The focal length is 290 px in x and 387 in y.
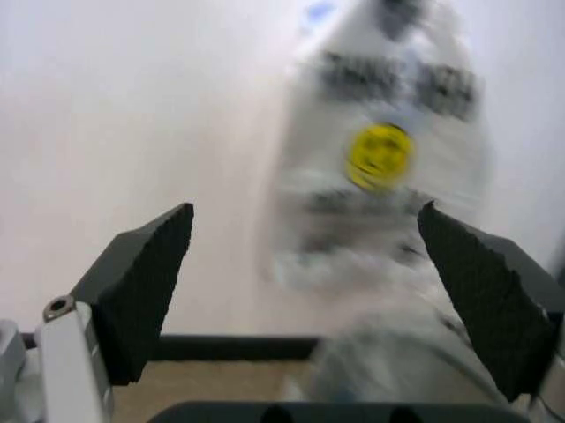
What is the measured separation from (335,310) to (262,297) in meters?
0.157

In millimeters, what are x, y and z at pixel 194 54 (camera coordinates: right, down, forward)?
(-120, -165, 396)

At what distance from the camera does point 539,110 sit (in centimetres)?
49.2

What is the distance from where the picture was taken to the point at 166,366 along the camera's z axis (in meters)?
0.579

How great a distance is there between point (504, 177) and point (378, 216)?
0.866ft

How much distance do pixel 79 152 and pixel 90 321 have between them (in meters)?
0.442

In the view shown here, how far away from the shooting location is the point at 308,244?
0.471 meters

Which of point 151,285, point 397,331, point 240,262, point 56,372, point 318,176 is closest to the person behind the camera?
point 56,372

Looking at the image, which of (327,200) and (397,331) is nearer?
(397,331)

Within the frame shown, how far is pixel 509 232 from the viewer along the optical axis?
57.7cm

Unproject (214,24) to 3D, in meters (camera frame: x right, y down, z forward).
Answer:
(-0.090, -0.191, 0.386)

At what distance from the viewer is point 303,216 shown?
0.445 m

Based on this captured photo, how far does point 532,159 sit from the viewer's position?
1.717 ft

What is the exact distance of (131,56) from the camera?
0.388m

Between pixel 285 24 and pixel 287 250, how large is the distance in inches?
9.85

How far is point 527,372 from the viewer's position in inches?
2.94

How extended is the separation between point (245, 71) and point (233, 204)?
0.161 meters

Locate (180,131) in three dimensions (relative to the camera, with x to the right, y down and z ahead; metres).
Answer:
(-0.151, -0.091, 0.430)

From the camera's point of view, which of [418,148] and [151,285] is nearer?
[151,285]

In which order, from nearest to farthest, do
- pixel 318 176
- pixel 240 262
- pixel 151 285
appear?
pixel 151 285 → pixel 318 176 → pixel 240 262

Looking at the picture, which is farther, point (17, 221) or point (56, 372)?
point (17, 221)

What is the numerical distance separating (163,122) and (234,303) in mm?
283

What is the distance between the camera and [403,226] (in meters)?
0.496
